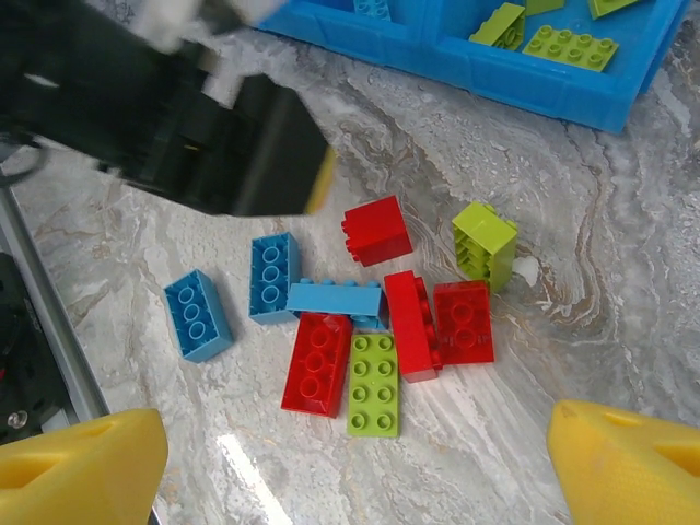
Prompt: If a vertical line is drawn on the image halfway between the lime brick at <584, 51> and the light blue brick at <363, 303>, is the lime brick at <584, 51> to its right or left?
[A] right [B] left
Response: [A] right

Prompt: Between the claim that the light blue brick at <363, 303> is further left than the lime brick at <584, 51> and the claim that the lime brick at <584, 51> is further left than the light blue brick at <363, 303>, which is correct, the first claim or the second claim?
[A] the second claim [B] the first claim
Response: [B] the first claim

